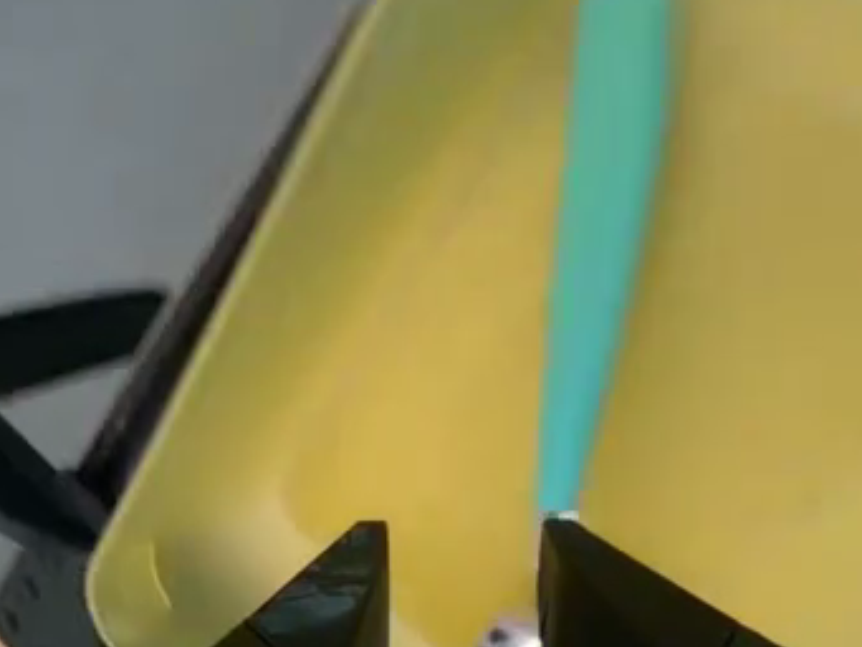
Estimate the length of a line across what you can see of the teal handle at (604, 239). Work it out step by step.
Actual size ≈ 1.8 cm
Edge pixels: (557, 235), (643, 244)
Size in the image = √((643 − 557)² + (244 − 235)²) = 86 px
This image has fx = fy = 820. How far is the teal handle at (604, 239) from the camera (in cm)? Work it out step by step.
Distance = focal length × actual size / size in the image = 820 × 1.8 / 86 = 17.2 cm
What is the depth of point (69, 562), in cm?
25.5
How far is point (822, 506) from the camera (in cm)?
17.9
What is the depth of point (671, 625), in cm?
7.4
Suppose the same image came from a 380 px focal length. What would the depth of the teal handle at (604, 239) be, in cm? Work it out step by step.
Distance = focal length × actual size / size in the image = 380 × 1.8 / 86 = 8.0 cm
